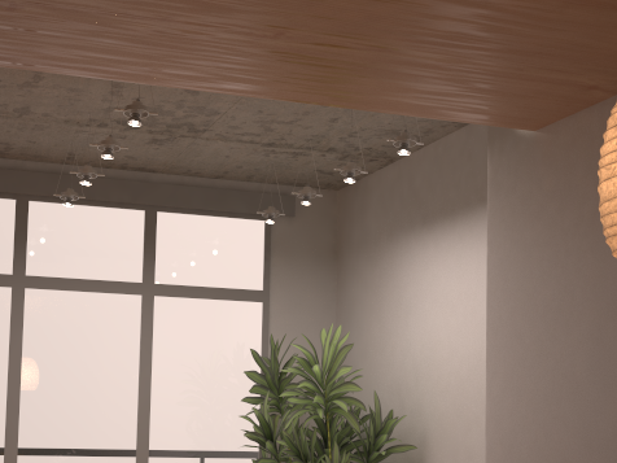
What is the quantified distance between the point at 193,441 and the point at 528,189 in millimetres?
4565

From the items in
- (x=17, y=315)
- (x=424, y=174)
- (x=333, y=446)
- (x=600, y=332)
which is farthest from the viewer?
(x=17, y=315)

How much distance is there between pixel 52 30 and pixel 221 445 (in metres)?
5.57

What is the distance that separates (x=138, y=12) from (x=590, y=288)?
88.0 inches

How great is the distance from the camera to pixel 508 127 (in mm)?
5403

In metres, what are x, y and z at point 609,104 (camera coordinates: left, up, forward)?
(-1.27, 0.53, 4.89)

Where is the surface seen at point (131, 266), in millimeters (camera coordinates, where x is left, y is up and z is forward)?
(1421, -285, 9175)

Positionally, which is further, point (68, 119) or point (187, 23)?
point (68, 119)

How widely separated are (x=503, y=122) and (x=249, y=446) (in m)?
4.06

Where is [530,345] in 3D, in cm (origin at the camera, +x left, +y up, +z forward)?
(-103, -53, 531)

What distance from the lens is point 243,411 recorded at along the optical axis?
9306 millimetres

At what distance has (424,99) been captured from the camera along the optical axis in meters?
4.97

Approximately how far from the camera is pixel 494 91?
4.84 metres

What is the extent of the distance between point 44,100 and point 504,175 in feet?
10.4

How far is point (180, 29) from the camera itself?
164 inches

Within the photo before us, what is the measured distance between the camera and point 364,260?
30.2ft

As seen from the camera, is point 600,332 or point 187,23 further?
point 600,332

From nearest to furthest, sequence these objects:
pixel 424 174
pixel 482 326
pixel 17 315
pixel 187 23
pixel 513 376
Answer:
1. pixel 187 23
2. pixel 513 376
3. pixel 482 326
4. pixel 424 174
5. pixel 17 315

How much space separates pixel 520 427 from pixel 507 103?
59.5 inches

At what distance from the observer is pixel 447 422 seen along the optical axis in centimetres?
759

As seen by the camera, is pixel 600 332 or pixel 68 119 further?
pixel 68 119

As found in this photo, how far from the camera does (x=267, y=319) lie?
9.49m

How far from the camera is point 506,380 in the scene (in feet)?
18.0
